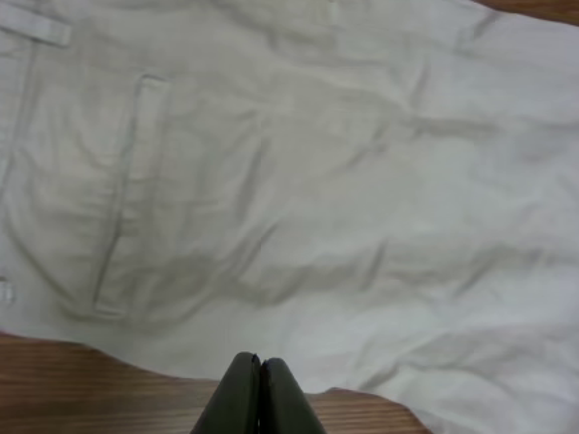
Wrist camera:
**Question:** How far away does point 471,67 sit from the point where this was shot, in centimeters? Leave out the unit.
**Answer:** 32

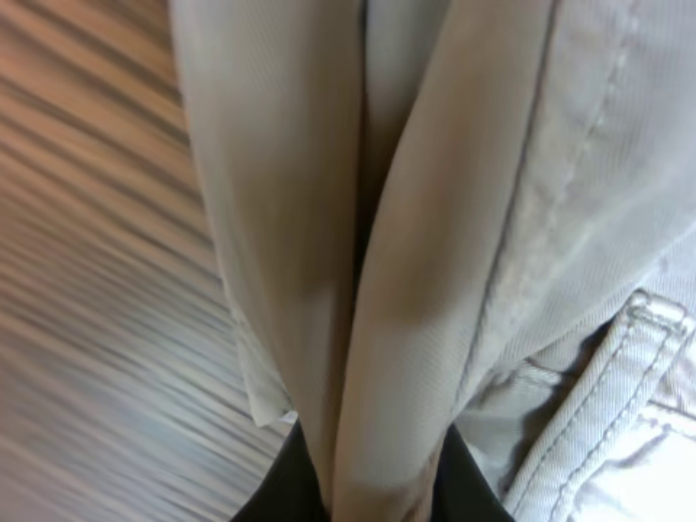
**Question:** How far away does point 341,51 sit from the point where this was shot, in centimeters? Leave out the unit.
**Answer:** 9

